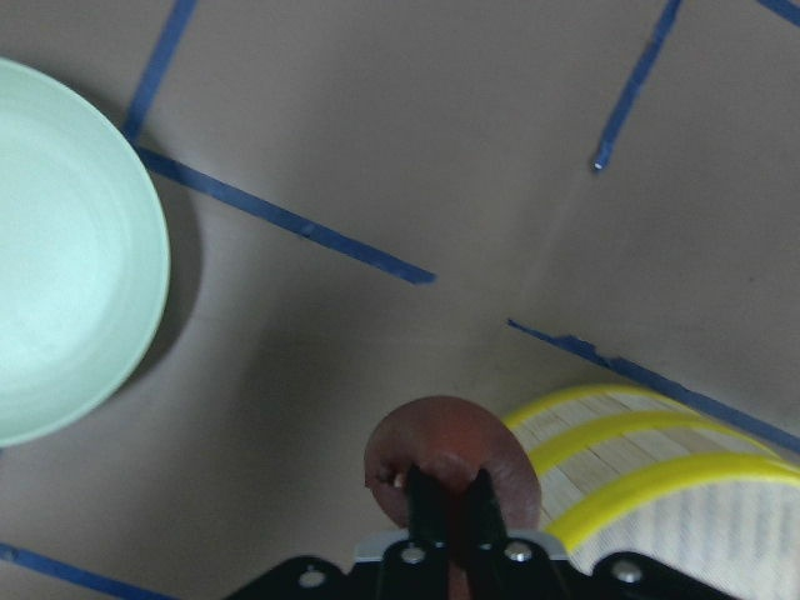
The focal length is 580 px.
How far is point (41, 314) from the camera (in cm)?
30.8
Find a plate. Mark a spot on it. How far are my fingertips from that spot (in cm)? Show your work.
Where the fingertips would meet: at (448, 510), depth ≈ 16.0 cm
Plate: at (84, 244), depth ≈ 30.5 cm
Forward = object depth − fingertip depth = 30.5 − 16.0 = 14.5 cm
Right of the fingertips ≈ -18.1 cm
Down from the fingertips ≈ -8.8 cm
Straight-line distance = √(forward² + right² + down²) = √(14.5² + (-18.1)² + (-8.8)²) = 24.8 cm
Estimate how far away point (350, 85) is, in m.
0.316
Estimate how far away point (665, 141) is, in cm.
34.0
